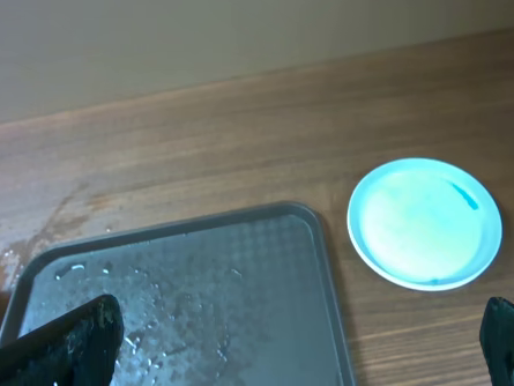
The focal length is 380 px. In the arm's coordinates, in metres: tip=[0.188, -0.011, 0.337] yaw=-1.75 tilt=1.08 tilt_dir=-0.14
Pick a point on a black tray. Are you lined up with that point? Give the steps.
Black tray: pixel (218, 280)
Spot straight below the gripper: below the image
Error right in the image ~ -0.135 m
Error up in the image ~ 0.151 m
Image right, in the arm's axes = (cos(yaw), sin(yaw)) = (cos(-1.75), sin(-1.75)) = (-0.178, -0.984)
Image up, in the arm's axes = (-sin(yaw), cos(yaw)) = (0.984, -0.178)
Move = error right * image right + error up * image up = -0.135 * (-0.178, -0.984) + 0.151 * (0.984, -0.178) = (0.173, 0.106) m
Target = tip + move = (0.188, -0.011) + (0.173, 0.106) = (0.361, 0.095) m
Length of the move = sqrt(0.173**2 + 0.106**2) = 0.203 m
Lined up (within 0.02 m)? 0.203 >= 0.02, so no
